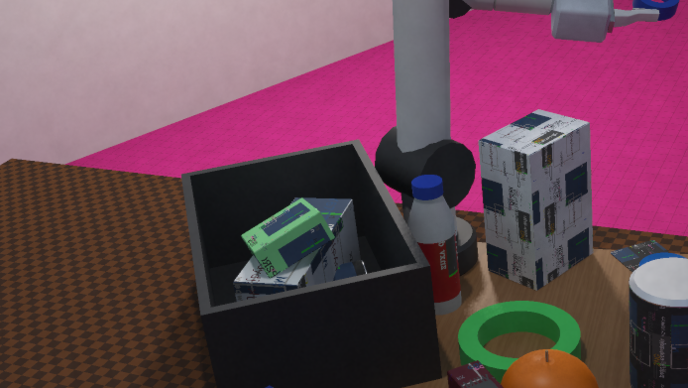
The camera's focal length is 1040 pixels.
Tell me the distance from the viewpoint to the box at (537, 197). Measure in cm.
approx. 102.1 cm

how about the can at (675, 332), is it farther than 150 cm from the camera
no

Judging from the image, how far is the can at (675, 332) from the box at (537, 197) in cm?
approx. 23.1 cm

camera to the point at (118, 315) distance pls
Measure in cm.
approx. 112.9 cm

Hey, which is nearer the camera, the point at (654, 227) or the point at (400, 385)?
the point at (400, 385)

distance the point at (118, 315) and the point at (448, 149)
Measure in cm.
approx. 39.8 cm

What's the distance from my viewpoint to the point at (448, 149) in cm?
approx. 104.8 cm

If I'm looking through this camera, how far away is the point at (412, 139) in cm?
approx. 105.2 cm

